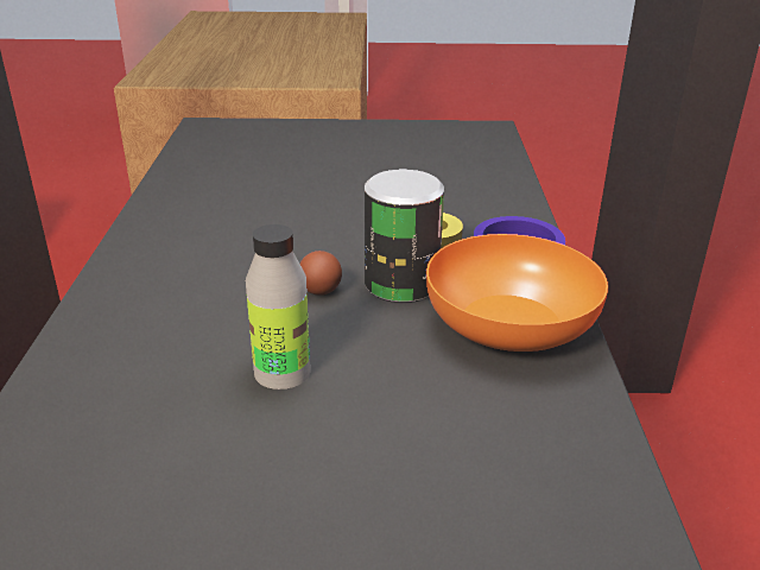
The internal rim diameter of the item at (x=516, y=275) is 15.5 cm.
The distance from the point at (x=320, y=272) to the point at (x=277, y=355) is 13.6 cm.
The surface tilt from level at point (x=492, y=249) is 77°.
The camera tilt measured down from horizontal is 31°.
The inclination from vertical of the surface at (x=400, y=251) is 0°.
